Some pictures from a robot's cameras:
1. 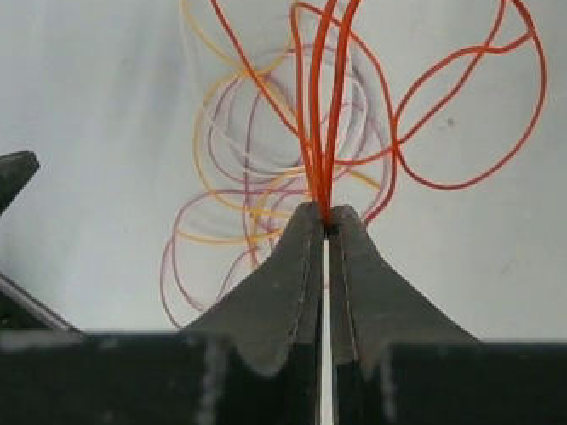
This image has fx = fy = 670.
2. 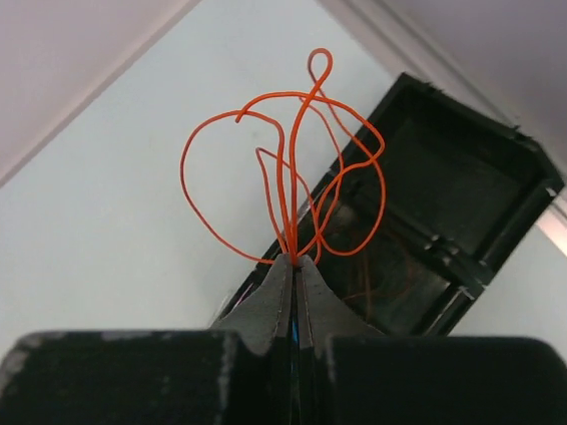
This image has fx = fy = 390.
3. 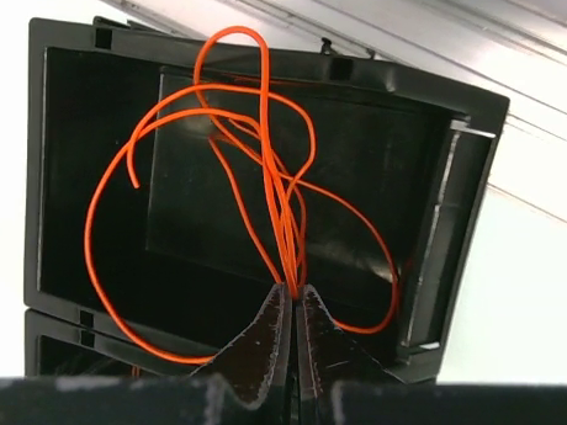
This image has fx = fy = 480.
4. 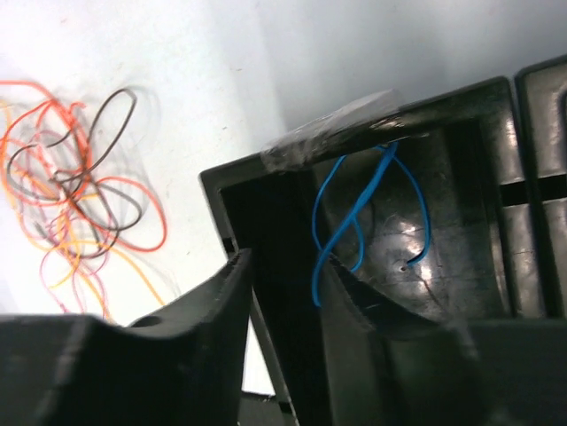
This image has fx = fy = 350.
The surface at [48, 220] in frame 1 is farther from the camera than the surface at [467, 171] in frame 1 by 21.7 cm.
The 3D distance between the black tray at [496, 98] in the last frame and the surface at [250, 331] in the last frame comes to 23.6 cm.
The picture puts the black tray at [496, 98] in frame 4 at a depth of 9.6 cm.
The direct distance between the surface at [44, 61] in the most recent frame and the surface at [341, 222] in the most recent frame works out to 28.2 cm.
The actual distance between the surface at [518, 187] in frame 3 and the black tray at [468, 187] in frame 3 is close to 5.7 cm.
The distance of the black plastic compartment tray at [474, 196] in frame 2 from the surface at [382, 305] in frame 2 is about 14.8 cm.
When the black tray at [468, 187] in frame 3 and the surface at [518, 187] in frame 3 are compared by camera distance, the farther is the surface at [518, 187] in frame 3.
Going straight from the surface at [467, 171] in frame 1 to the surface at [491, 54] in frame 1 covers 6.1 cm.
